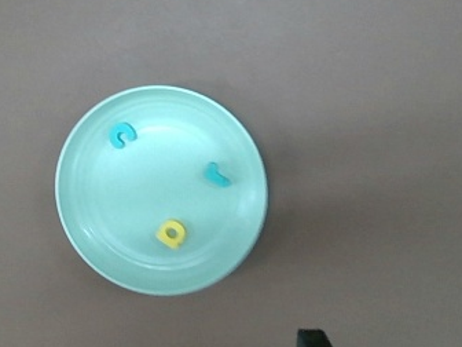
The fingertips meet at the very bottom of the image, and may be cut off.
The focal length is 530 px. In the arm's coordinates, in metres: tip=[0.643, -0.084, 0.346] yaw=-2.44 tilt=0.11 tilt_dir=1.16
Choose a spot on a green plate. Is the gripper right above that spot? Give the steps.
Green plate: pixel (129, 211)
Spot straight below the gripper: (201, 154)
Gap right in the image: about -0.069 m
Gap up in the image: about -0.054 m
Image right, in the arm's axes = (cos(yaw), sin(yaw)) = (cos(-2.44), sin(-2.44)) = (-0.764, -0.645)
Image up, in the arm's axes = (-sin(yaw), cos(yaw)) = (0.645, -0.764)
Move = gap right * image right + gap up * image up = -0.069 * (-0.764, -0.645) + (-0.054) * (0.645, -0.764) = (0.018, 0.086) m
Target = tip + move = (0.643, -0.084) + (0.018, 0.086) = (0.661, 0.002) m
Distance to move = sqrt(0.018^2 + 0.086^2) = 0.088 m
Lined up (within 0.02 m)? 0.088 >= 0.02, so no
